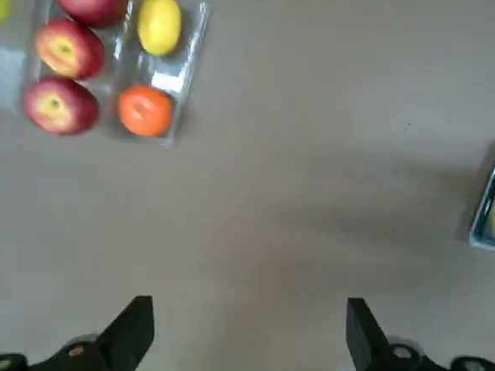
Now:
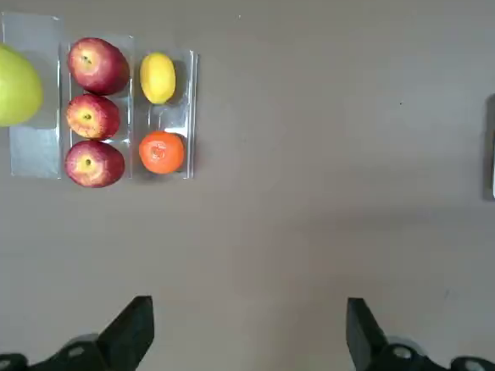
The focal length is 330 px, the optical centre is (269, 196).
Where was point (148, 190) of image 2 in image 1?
[120, 147]
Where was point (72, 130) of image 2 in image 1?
[42, 60]
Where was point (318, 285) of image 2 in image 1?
[279, 286]
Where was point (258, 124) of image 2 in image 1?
[259, 106]
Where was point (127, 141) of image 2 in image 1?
[108, 87]
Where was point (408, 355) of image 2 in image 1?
on the gripper
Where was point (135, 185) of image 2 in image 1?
[106, 139]
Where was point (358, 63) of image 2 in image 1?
[379, 69]
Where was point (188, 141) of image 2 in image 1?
[178, 104]
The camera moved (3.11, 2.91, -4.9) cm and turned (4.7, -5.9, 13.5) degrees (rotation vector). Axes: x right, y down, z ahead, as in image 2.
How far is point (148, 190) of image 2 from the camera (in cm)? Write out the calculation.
Match in image 1: (120, 147)
Lens distortion: small
Without the rotation = (120, 147) rotated by (-4.7, 5.9, -13.5) degrees = (156, 206)
Shift in y = 206 - 190 = 16 px
Pixels from centre = 206 - 196 = 10 px
Depth = (focal length * move down - pixels from centre * move ahead) / shift = (330 * 2.91 - 10 * (-4.9)) / 16 = (960.3 - (-49)) / 16 = 1009.3 / 16 = 63.1 cm
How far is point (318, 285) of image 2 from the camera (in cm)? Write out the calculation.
Match in image 1: (279, 286)
Lens distortion: small
Without the rotation = (279, 286) rotated by (-4.7, 5.9, -13.5) degrees = (339, 308)
Shift in y = 308 - 285 = 23 px
Pixels from centre = 308 - 196 = 112 px
Depth = (focal length * move down - pixels from centre * move ahead) / shift = (330 * 2.91 - 112 * (-4.9)) / 23 = (960.3 - (-548.8)) / 23 = 1509.1 / 23 = 65.6 cm
